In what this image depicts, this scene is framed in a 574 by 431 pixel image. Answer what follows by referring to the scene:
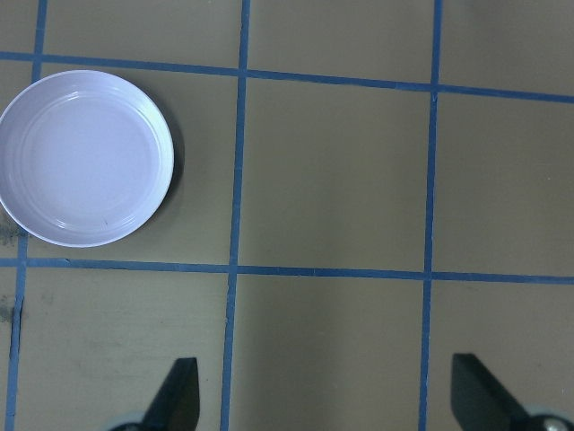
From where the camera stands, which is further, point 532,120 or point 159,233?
point 532,120

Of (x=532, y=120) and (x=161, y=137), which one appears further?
(x=532, y=120)

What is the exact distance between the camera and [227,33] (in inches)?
19.86

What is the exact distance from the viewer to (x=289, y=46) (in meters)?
0.51

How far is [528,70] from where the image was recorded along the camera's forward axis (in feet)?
1.76

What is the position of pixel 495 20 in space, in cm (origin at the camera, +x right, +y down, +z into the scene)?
(26.5, -25.1, 53.7)

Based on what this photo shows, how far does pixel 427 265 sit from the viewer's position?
512mm

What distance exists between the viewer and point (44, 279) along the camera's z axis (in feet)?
1.55

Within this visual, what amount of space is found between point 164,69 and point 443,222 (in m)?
0.39

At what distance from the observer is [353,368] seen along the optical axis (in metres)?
0.50

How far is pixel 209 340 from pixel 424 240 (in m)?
0.29

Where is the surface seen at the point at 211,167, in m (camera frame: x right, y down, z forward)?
(-0.096, -0.054, 0.495)

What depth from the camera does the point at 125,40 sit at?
49.3 cm

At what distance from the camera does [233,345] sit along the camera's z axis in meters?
0.49

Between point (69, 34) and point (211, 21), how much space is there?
0.547 feet

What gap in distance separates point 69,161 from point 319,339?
1.178ft

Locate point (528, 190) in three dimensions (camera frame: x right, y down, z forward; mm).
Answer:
(303, -29, 529)

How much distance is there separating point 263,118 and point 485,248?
0.32m

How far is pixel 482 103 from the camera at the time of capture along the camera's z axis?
52.9 cm

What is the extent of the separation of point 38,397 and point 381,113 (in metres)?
0.52
